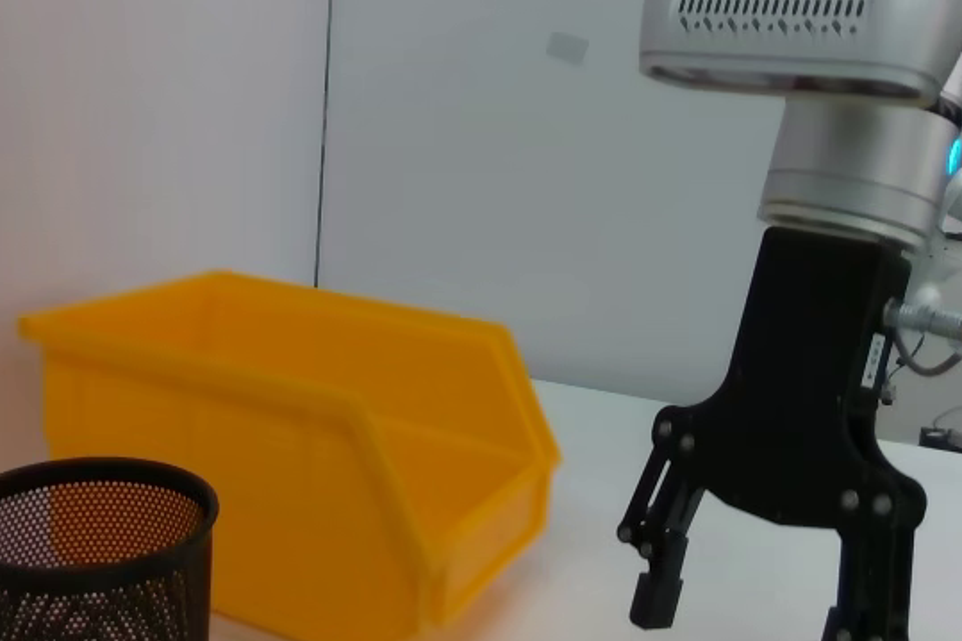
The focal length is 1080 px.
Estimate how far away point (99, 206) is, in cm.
62.4
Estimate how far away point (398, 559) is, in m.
0.422
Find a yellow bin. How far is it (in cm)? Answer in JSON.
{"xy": [372, 441], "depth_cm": 41.9}
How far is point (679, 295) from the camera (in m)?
0.856
